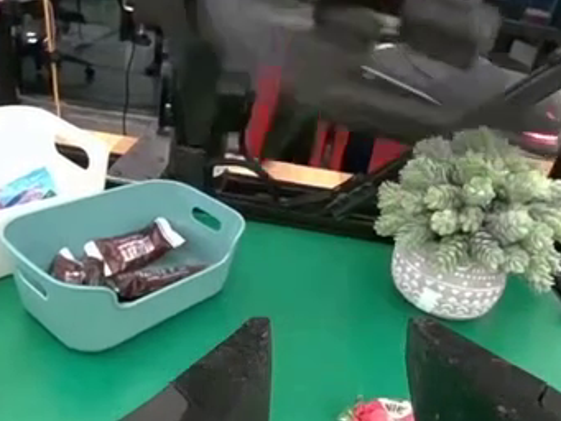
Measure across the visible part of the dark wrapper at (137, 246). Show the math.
Actual size ≈ 6.3 cm
Endpoints: (101, 259), (177, 233)
Size in the image = √((177 - 101)² + (259 - 233)²) = 80 px
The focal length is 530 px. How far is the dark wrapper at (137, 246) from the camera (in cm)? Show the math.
Depth = focal length × actual size / size in the image = 530 × 6.3 / 80 = 41.7 cm
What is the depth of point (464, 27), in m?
0.195
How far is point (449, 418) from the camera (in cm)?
8.2
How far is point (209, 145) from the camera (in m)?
0.504
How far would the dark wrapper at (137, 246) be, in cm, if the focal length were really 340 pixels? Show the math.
Depth = focal length × actual size / size in the image = 340 × 6.3 / 80 = 26.8 cm
